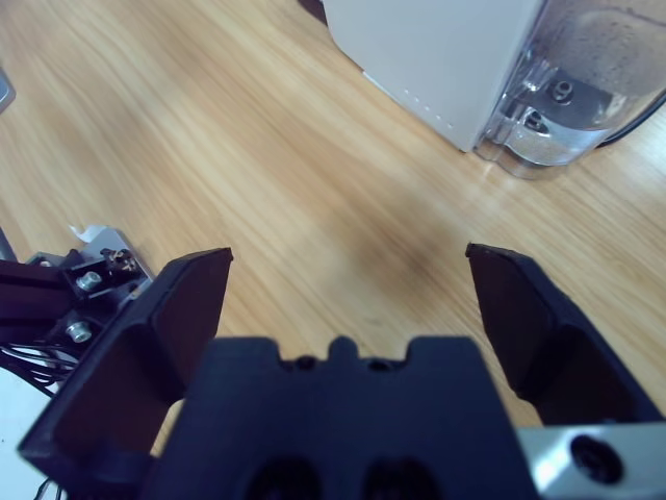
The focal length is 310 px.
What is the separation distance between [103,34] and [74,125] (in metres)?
0.12

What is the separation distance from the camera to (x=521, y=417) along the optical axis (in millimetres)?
210

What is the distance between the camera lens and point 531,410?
0.692 ft

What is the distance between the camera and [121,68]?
13.19 inches

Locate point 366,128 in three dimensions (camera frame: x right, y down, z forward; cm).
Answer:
(2.2, -12.2, 27.7)

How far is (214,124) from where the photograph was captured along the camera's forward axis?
0.30 metres

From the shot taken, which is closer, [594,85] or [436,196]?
[594,85]

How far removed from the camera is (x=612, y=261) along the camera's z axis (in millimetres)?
227

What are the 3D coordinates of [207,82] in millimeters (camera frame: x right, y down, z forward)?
(-136, -185, 313)

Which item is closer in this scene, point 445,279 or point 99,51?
point 445,279

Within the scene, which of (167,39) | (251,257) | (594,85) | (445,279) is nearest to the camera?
(594,85)

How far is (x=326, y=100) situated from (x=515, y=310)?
26.7cm

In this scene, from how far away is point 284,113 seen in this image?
11.53 inches

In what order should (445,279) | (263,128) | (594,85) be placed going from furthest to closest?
(263,128), (445,279), (594,85)

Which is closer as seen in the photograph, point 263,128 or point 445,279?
point 445,279

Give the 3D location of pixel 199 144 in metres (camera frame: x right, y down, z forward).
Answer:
(-0.139, -0.118, 0.300)

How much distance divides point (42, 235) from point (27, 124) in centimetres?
14.9

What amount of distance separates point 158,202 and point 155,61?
16.5 centimetres

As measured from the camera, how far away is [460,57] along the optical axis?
0.605 ft

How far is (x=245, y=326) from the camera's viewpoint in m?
0.26

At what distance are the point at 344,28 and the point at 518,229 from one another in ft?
0.72

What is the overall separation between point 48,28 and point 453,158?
52.9cm

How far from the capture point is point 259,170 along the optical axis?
11.22 inches
